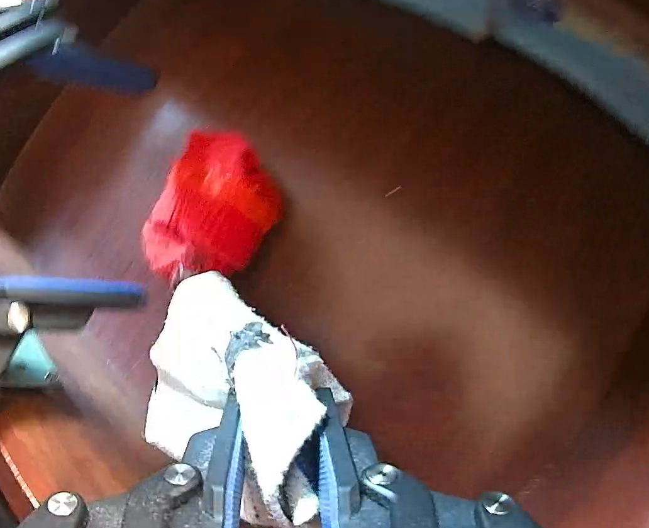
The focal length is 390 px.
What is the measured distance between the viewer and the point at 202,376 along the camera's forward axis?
0.110 metres

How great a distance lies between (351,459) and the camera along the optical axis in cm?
8.2

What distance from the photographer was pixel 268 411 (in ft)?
0.308

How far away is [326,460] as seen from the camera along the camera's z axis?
0.083 metres

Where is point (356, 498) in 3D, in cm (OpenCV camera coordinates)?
(0.8, 4.8, 7.0)

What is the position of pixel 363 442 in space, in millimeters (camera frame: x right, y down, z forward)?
(11, 45, 92)

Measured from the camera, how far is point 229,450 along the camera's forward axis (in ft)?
0.274

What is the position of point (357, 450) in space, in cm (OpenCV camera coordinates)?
(0.9, 4.6, 8.8)

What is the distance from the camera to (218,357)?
11.0 cm

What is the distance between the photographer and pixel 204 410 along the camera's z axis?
0.110m

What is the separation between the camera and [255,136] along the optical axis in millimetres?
166

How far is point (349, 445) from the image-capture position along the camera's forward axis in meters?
0.089
